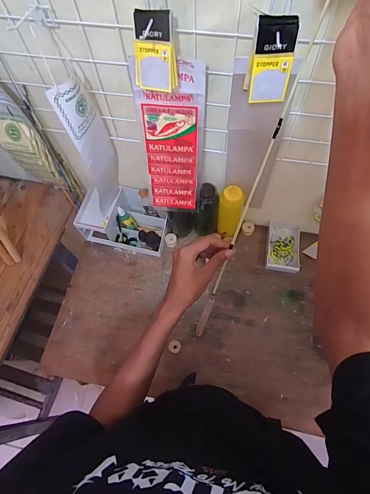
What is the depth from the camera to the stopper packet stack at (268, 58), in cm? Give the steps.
Edges: (280, 15), (262, 103)
True size across the line of sight: about 11.8 cm
Size in the image = sqrt((280 - 262)^2 + (103 - 15)^2) = 90 px
Focal length: about 310 px
Depth = focal length * true size / size in the image = 310 * 11.8 / 90 = 40.6 cm
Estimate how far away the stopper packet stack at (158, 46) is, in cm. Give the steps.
Edges: (153, 9), (157, 91)
True size across the line of sight: about 11.7 cm
Size in the image = sqrt((157 - 153)^2 + (91 - 9)^2) = 82 px
Depth = focal length * true size / size in the image = 310 * 11.7 / 82 = 44.2 cm
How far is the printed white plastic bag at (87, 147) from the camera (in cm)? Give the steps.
Edges: (54, 86), (110, 207)
True size across the line of sight: about 28.3 cm
Size in the image = sqrt((110 - 54)^2 + (207 - 86)^2) = 133 px
Depth = focal length * true size / size in the image = 310 * 28.3 / 133 = 66.0 cm
